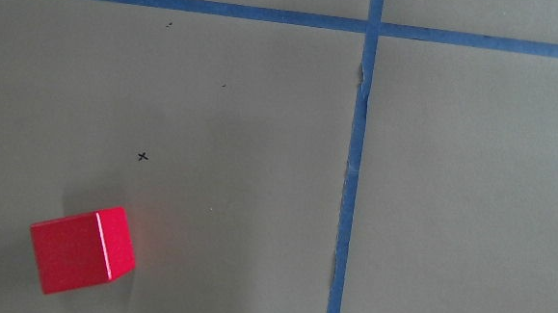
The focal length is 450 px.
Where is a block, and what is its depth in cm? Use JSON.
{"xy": [84, 249], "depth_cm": 30.3}
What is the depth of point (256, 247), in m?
0.351
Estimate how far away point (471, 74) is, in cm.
34.4
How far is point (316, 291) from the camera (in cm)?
34.9
